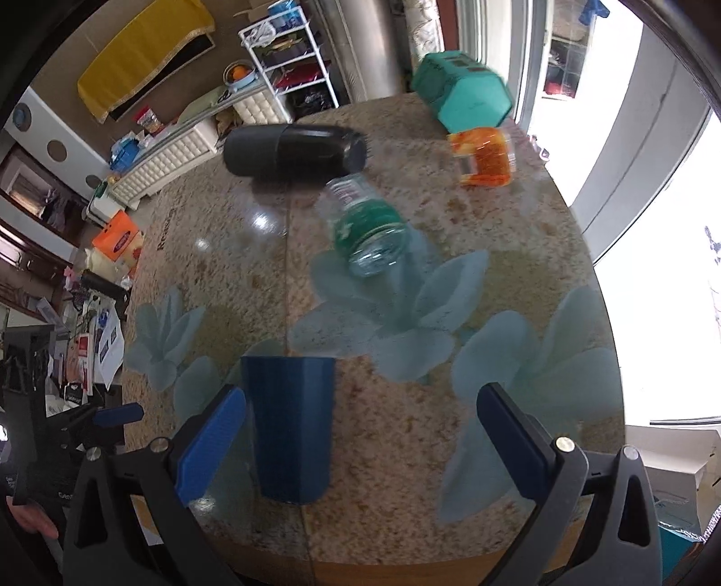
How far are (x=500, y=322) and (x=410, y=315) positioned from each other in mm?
81

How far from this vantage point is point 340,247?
0.713 ft

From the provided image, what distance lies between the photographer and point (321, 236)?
28.5cm

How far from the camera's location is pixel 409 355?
22.8 centimetres

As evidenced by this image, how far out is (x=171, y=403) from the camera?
10.57 inches

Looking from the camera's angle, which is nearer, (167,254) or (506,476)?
(506,476)

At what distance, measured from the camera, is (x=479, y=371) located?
0.211 metres

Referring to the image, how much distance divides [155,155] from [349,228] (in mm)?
2414

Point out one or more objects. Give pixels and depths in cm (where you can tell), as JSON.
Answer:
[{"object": "cup", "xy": [289, 426]}, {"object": "orange translucent container", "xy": [485, 155], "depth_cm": 21.2}, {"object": "table", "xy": [450, 216], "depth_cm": 26.0}, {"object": "teal hexagonal box", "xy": [462, 93], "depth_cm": 21.8}, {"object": "clear bottle", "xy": [367, 225]}, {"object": "black cylinder", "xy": [295, 151], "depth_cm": 25.6}]

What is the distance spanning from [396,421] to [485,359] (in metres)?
0.090

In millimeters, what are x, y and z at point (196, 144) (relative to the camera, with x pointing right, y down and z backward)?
(-1271, -1239, -1558)

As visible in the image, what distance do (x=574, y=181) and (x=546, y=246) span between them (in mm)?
1265

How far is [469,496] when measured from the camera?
178mm

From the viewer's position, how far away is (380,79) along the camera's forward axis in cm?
118.1

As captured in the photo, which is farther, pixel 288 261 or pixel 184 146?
pixel 184 146

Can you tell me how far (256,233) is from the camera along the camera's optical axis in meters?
0.310

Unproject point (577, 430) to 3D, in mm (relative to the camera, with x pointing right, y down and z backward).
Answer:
(192, 111, -170)

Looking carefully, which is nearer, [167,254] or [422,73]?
[422,73]
